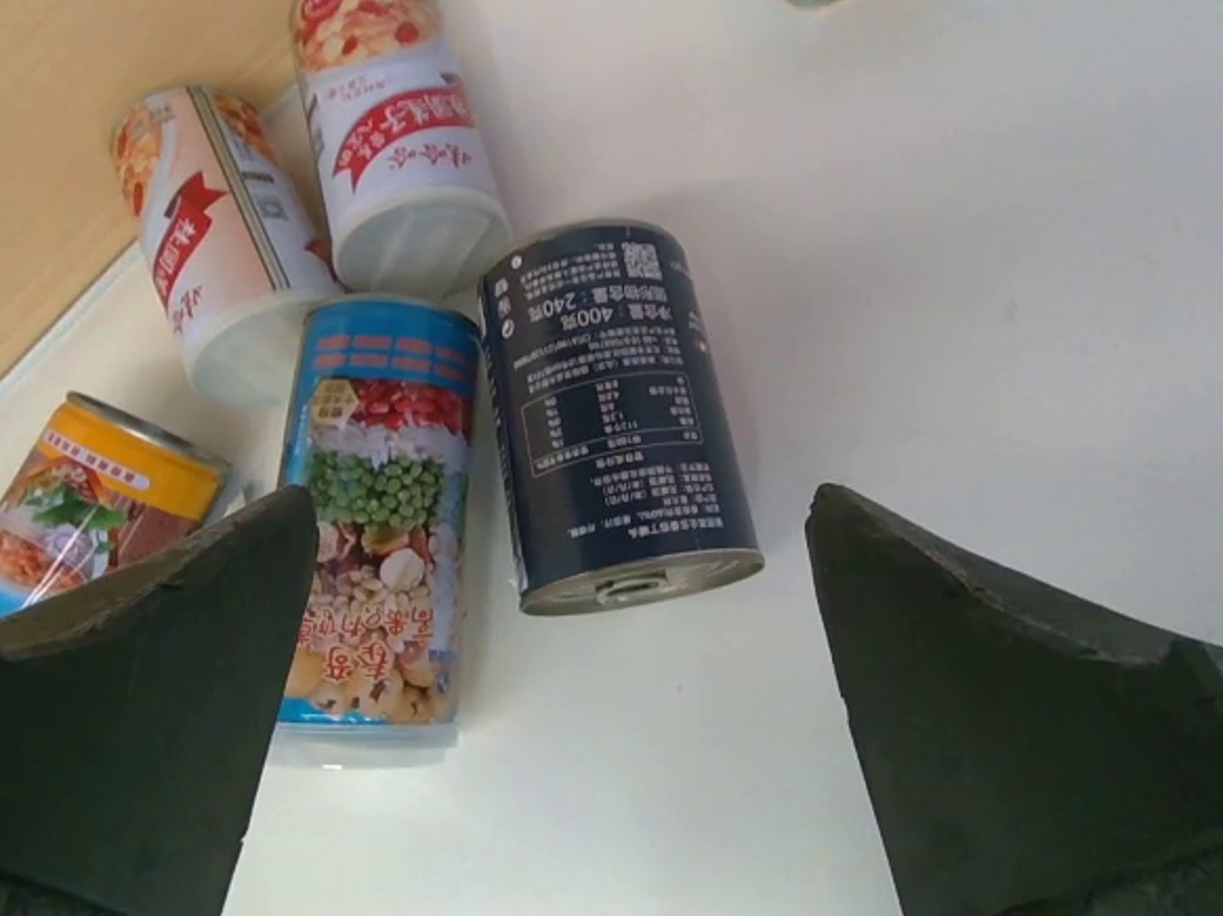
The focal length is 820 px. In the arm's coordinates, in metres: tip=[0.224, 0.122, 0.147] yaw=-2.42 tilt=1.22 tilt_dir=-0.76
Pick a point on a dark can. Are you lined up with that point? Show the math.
Dark can: pixel (616, 414)
Going straight down, the gripper lands at: (622, 555)
Offset right in the picture ~ -0.001 m
Offset up in the picture ~ 0.038 m
Picture right, in the arm's axes = (cos(yaw), sin(yaw)) = (cos(-2.42), sin(-2.42)) = (-0.751, -0.661)
Picture up, in the arm's axes = (-sin(yaw), cos(yaw)) = (0.661, -0.751)
Move = offset right * picture right + offset up * picture up = -0.001 * (-0.751, -0.661) + 0.038 * (0.661, -0.751) = (0.026, -0.028) m
Goal = tip + move = (0.224, 0.122) + (0.026, -0.028) = (0.250, 0.094) m
Distance to move = sqrt(0.026**2 + (-0.028)**2) = 0.038 m
Lined up (within 0.02 m)? 0.038 >= 0.02, so no
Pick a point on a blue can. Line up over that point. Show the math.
Blue can: pixel (379, 517)
Going straight down, the gripper lands at: (622, 555)
Offset right in the picture ~ -0.076 m
Offset up in the picture ~ 0.015 m
Picture right, in the arm's axes = (cos(yaw), sin(yaw)) = (cos(-2.42), sin(-2.42)) = (-0.751, -0.661)
Picture up, in the arm's axes = (-sin(yaw), cos(yaw)) = (0.661, -0.751)
Move = offset right * picture right + offset up * picture up = -0.076 * (-0.751, -0.661) + 0.015 * (0.661, -0.751) = (0.067, 0.039) m
Goal = tip + move = (0.224, 0.122) + (0.067, 0.039) = (0.291, 0.161) m
Distance to move = sqrt(0.067**2 + 0.039**2) = 0.078 m
Lined up before moving (within 0.02 m)? 0.078 >= 0.02, so no
